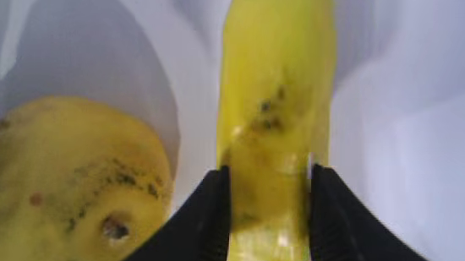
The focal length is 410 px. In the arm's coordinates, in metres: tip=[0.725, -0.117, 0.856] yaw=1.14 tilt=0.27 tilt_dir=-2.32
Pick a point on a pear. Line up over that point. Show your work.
Pear: pixel (77, 200)
Where the gripper would land: (268, 196)
Error right in the picture ≈ -0.053 m
Error up in the picture ≈ -0.001 m
Picture right, in the arm's axes = (cos(yaw), sin(yaw)) = (cos(1.14), sin(1.14)) = (0.418, 0.909)
Picture up, in the arm's axes = (-sin(yaw), cos(yaw)) = (-0.909, 0.418)
Move = error right × picture right + error up × picture up = -0.053 × (0.418, 0.909) + (-0.001) × (-0.909, 0.418) = (-0.021, -0.049) m
Goal = tip + move = (0.725, -0.117) + (-0.021, -0.049) = (0.704, -0.166) m
Distance to move = √((-0.021)² + (-0.049)²) = 0.053 m
Lined up before moving (within 0.02 m)? 0.053 ≥ 0.02, so no
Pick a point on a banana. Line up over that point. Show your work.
Banana: pixel (275, 116)
Where the gripper would land: (268, 196)
Error right in the picture ≈ 0.003 m
Error up in the picture ≈ 0.027 m
Picture right, in the arm's axes = (cos(yaw), sin(yaw)) = (cos(1.14), sin(1.14)) = (0.418, 0.909)
Picture up, in the arm's axes = (-sin(yaw), cos(yaw)) = (-0.909, 0.418)
Move = error right × picture right + error up × picture up = 0.003 × (0.418, 0.909) + 0.027 × (-0.909, 0.418) = (-0.023, 0.014) m
Goal = tip + move = (0.725, -0.117) + (-0.023, 0.014) = (0.702, -0.103) m
Distance to move = √((-0.023)² + 0.014²) = 0.027 m
Lined up before moving (within 0.02 m)? 0.027 ≥ 0.02, so no
